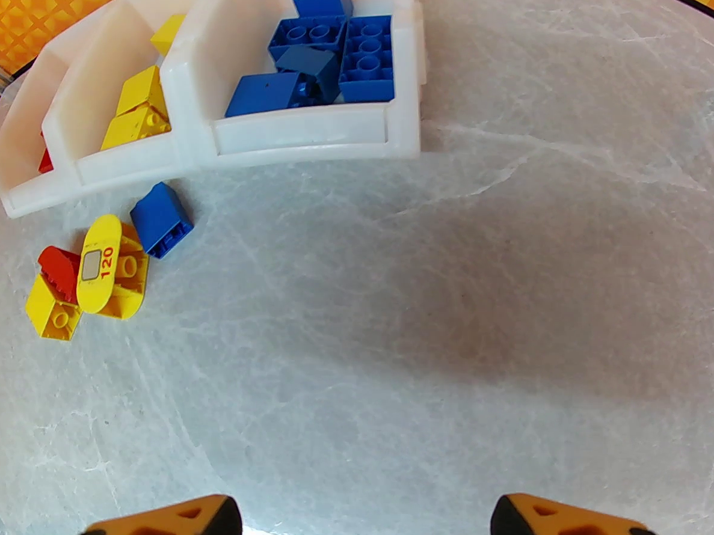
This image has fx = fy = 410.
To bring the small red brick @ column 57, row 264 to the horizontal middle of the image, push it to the right.
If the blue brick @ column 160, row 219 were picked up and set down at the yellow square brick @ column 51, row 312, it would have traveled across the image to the left.
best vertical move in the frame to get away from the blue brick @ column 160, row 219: down
